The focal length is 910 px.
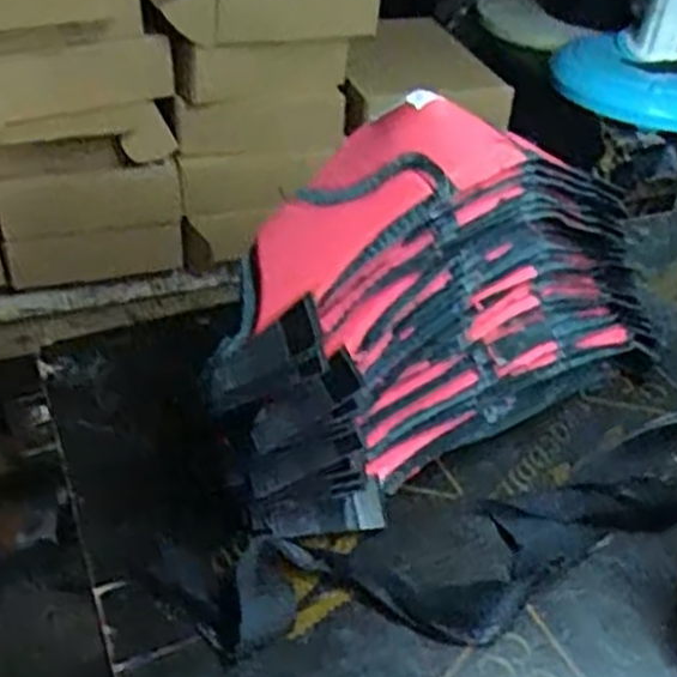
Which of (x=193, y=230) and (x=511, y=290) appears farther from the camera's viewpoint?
(x=193, y=230)

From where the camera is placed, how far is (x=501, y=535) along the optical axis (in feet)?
1.724

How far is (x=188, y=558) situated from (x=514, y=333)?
0.746 feet

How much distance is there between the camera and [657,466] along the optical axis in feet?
1.888

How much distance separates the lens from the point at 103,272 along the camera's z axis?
1.138 m

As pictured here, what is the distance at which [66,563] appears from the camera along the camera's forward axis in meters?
1.340

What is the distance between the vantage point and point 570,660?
470 millimetres

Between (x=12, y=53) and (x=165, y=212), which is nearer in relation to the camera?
(x=12, y=53)

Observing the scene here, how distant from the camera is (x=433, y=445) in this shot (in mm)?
555

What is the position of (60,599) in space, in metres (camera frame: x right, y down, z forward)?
(-0.398, 0.377, 1.339)

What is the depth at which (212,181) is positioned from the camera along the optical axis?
3.736ft

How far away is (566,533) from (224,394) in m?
0.218

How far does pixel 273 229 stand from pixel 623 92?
2.806 ft

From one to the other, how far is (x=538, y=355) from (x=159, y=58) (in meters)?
0.649

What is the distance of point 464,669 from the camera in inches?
18.14

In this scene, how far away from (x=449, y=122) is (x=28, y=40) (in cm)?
60.2

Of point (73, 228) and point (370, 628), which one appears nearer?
point (370, 628)

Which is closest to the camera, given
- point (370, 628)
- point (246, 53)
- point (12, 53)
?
point (370, 628)

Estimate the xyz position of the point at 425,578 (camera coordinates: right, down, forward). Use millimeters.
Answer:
(50, 135, 508)

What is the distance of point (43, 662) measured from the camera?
4.385ft

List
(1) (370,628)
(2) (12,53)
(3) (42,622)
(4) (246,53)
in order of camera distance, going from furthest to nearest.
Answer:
1. (3) (42,622)
2. (4) (246,53)
3. (2) (12,53)
4. (1) (370,628)

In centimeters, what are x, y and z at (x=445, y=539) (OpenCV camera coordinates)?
(6.3, 11.8, 52.5)

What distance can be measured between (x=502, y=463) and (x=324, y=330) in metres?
0.166
